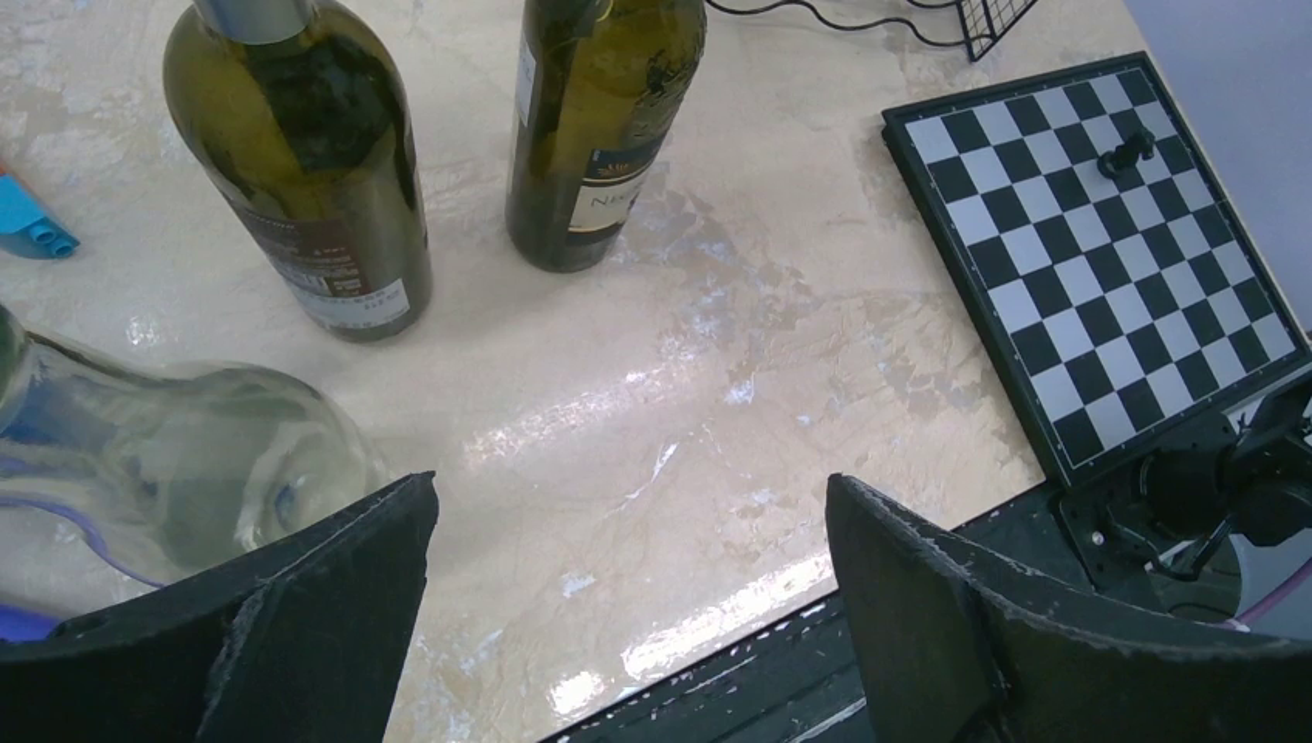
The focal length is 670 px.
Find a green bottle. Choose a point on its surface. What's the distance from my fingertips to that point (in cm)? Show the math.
Where the fingertips would meet: at (630, 487), depth: about 14.8 cm
Green bottle: at (608, 50), depth: about 24.6 cm
Forward = object depth - fingertip depth = 24.6 - 14.8 = 9.8 cm
Right of the fingertips: about -1.3 cm
Down from the fingertips: about -14.6 cm
Total distance = sqrt(forward^2 + right^2 + down^2) = sqrt(9.8^2 + (-1.3)^2 + (-14.6)^2) = 17.6 cm
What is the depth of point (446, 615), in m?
0.364
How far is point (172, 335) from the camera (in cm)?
36.1
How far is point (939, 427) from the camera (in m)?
0.478
